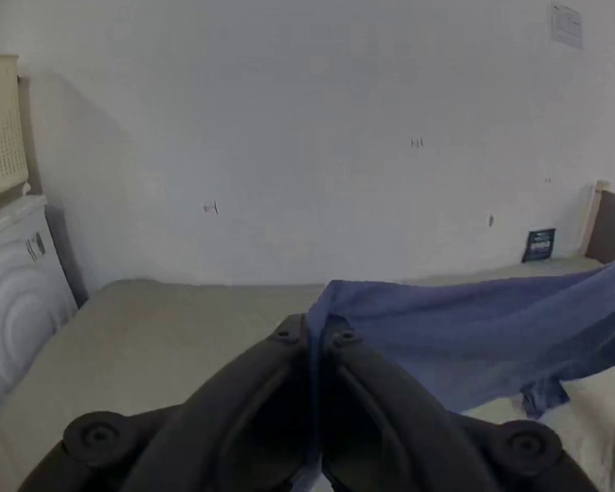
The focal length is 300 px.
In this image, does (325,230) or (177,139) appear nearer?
(177,139)

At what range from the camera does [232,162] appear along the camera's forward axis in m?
0.841

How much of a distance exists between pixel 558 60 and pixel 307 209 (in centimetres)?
109.9

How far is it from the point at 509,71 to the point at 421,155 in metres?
0.446

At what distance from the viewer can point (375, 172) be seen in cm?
87.2

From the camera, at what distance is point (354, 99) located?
0.769 metres

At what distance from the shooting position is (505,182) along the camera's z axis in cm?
90.8

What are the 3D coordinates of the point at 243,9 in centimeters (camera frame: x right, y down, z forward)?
(-18.6, -63.8, 63.3)

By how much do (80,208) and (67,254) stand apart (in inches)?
9.59

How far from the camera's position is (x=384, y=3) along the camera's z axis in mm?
634

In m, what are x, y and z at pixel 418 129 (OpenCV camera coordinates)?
(0.335, -0.344, 0.814)

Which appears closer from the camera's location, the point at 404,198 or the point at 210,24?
the point at 210,24

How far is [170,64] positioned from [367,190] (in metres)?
0.707

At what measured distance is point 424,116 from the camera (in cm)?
79.5

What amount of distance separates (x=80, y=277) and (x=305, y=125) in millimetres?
1088

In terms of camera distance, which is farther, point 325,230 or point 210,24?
point 325,230

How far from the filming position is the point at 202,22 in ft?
2.109

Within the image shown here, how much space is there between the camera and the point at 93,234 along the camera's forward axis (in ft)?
3.074

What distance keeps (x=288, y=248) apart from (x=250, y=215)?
0.164m

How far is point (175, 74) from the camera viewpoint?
0.710 m

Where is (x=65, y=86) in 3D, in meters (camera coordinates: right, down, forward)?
(-0.824, -0.485, 0.688)
